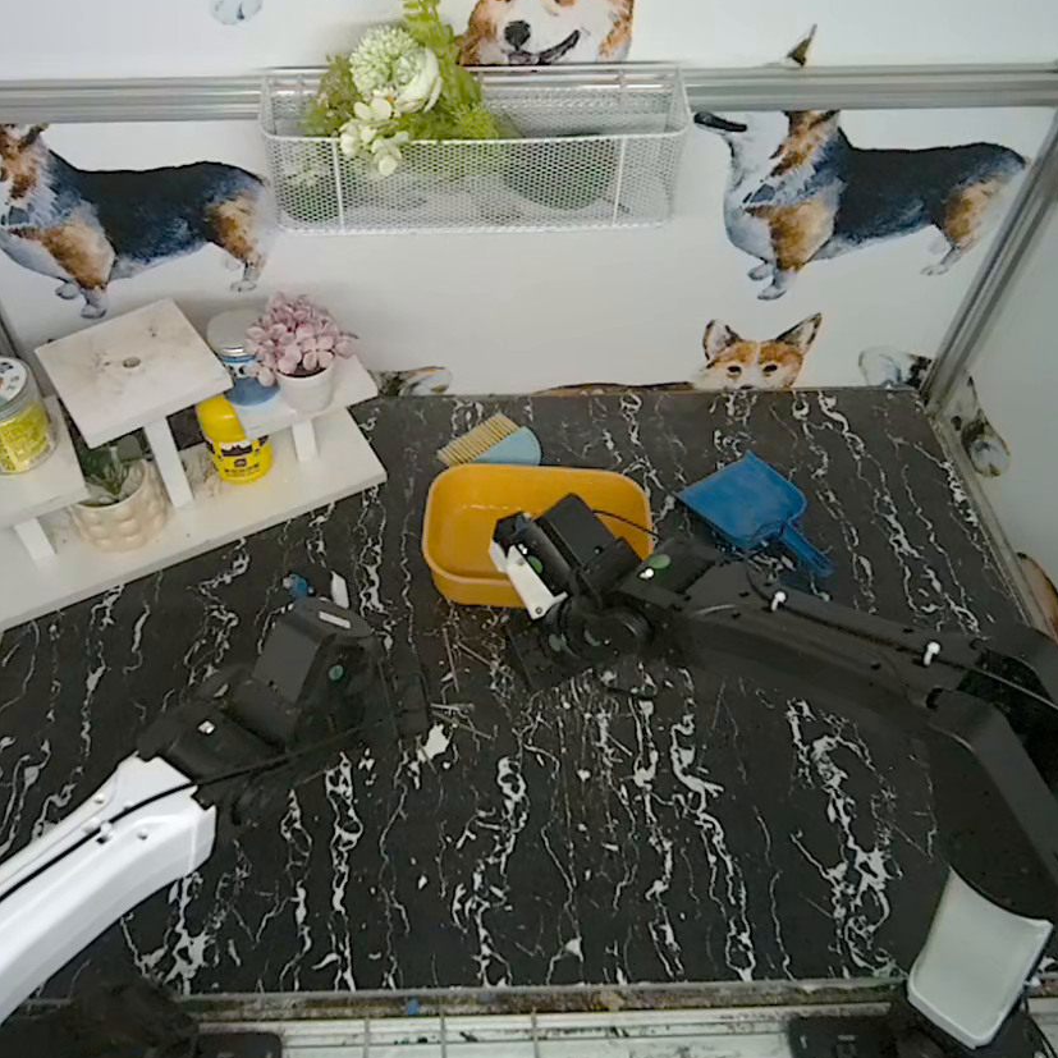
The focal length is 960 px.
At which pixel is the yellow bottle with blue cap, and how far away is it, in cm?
(239, 458), 109.3 cm
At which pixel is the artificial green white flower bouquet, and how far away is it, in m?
(408, 81), 0.785 m
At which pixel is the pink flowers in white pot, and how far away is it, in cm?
(294, 347), 92.9 cm
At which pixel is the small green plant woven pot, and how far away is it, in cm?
(124, 502), 102.7 cm
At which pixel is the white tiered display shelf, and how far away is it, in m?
(173, 465), 1.062 m
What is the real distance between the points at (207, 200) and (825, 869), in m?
0.917
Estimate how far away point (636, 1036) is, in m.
0.785
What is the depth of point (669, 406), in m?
1.240
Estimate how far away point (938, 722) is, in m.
0.483
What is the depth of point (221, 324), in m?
0.980
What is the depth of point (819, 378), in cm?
124.9
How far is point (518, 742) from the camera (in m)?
0.943
